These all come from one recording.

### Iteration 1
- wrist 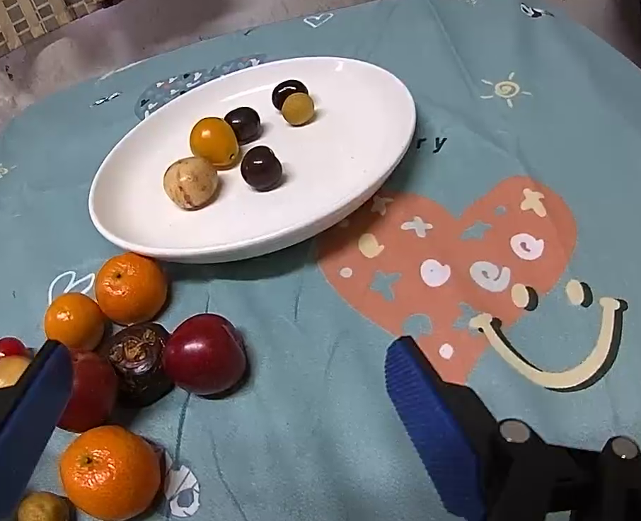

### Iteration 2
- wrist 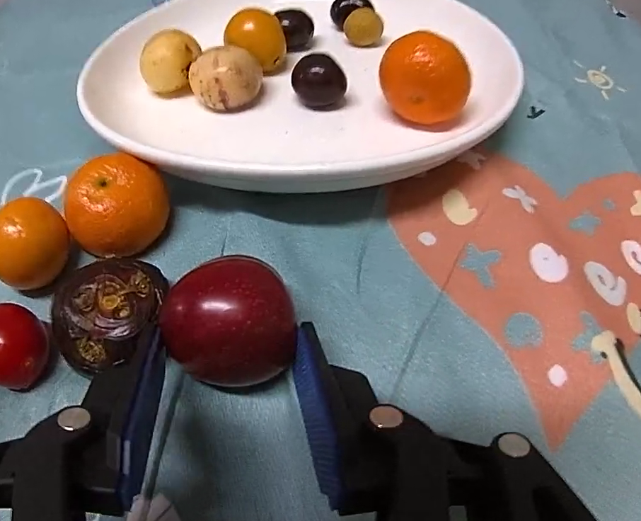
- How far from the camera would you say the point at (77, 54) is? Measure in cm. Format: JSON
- {"estimate_cm": 29.5}
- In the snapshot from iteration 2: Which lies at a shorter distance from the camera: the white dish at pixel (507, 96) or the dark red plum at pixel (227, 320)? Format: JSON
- {"estimate": "dark red plum"}
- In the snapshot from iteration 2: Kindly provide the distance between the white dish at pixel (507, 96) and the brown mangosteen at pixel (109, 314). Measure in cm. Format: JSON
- {"estimate_cm": 19.2}
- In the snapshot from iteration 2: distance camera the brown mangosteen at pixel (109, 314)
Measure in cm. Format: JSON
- {"estimate_cm": 12.9}
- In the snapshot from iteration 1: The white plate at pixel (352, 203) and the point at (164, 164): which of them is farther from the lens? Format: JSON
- {"estimate": "point at (164, 164)"}
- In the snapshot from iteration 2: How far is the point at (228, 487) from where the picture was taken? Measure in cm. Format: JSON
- {"estimate_cm": 11.4}
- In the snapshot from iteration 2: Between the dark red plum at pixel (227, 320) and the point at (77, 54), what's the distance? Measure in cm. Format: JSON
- {"estimate_cm": 31.7}
